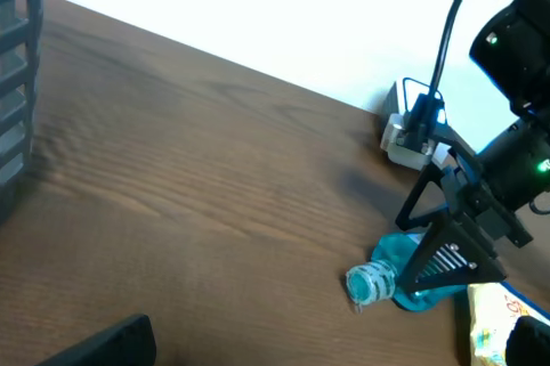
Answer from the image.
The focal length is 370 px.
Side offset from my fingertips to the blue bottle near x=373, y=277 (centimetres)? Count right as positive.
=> 3.7
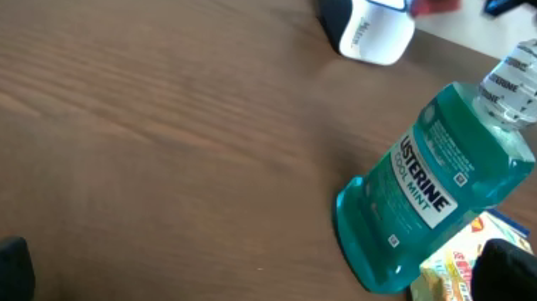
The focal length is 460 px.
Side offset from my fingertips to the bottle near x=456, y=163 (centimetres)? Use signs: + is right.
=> 10.9
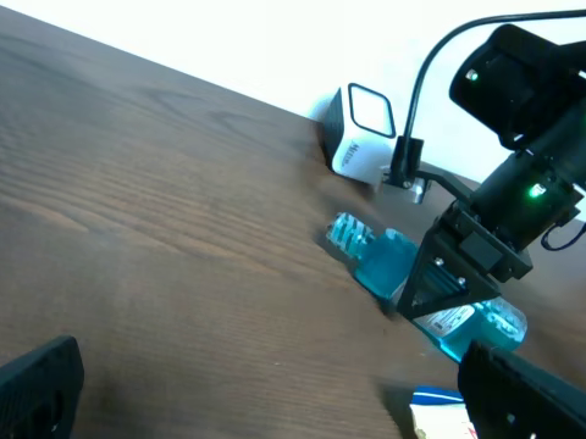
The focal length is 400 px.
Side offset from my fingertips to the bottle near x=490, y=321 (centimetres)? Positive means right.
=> 17.5
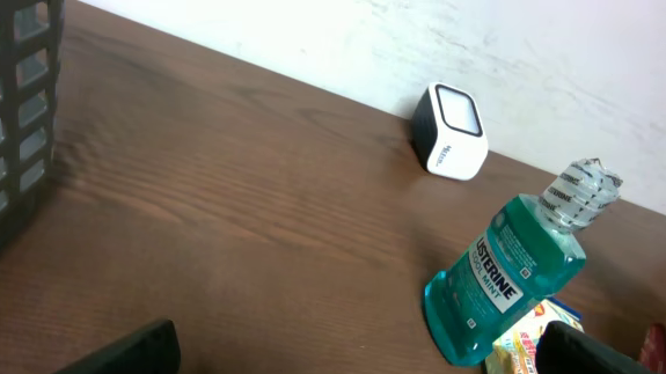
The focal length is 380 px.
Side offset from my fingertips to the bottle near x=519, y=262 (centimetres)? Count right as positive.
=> 10.7
